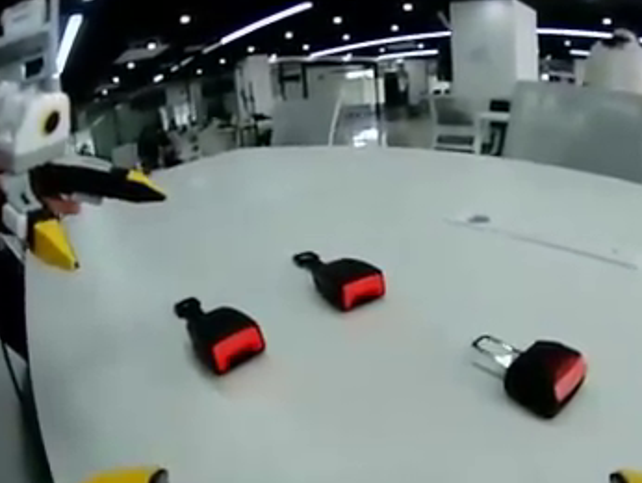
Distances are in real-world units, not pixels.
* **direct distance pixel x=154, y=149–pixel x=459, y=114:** 498.7 centimeters.
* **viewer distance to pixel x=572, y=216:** 54.9 centimeters.
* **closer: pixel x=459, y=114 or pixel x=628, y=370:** Pixel x=628, y=370.
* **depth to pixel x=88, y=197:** 34.0 centimeters.
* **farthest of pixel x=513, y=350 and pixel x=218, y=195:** Pixel x=218, y=195.
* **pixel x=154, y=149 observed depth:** 610.5 centimeters.
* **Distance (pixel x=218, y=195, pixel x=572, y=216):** 76.5 centimeters.
